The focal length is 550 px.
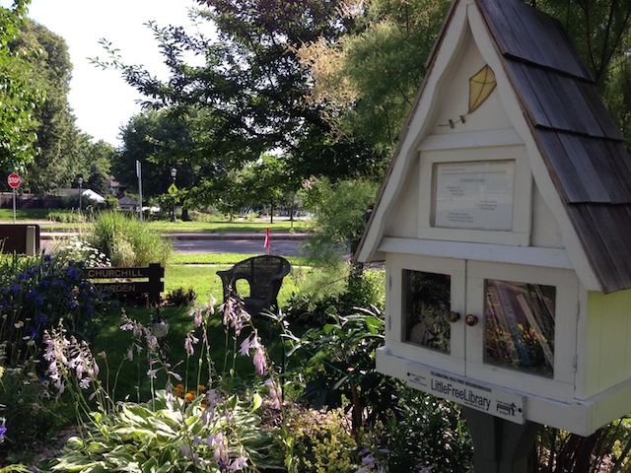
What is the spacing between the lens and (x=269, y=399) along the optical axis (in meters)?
4.14

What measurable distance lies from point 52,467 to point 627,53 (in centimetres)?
382

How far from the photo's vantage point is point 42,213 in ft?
135

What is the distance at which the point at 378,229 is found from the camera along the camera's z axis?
220 cm

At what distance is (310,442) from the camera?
3180mm

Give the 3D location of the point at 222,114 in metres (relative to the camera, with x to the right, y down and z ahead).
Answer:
(-1.30, -1.70, 7.62)

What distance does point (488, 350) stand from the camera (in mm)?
2000

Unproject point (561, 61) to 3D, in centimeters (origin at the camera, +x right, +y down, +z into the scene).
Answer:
(92, -66, 204)

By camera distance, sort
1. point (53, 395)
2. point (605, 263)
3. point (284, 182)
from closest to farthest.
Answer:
point (605, 263), point (53, 395), point (284, 182)

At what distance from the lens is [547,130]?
5.69ft

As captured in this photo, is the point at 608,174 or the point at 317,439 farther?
the point at 317,439

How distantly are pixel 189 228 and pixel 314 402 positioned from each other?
2656 cm

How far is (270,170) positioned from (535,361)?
21.4 feet

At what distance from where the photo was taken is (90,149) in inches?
2793

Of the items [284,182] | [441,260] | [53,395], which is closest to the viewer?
[441,260]

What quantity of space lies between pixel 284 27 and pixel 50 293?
4.52m

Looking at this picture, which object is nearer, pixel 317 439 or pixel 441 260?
pixel 441 260

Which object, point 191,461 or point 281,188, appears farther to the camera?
point 281,188

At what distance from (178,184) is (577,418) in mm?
40939

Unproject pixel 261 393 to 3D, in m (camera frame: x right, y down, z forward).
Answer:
(-0.40, 1.17, 4.05)

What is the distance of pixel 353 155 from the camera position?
251 inches

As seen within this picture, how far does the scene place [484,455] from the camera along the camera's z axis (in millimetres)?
2260

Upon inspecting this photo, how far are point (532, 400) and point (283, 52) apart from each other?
6.44 metres
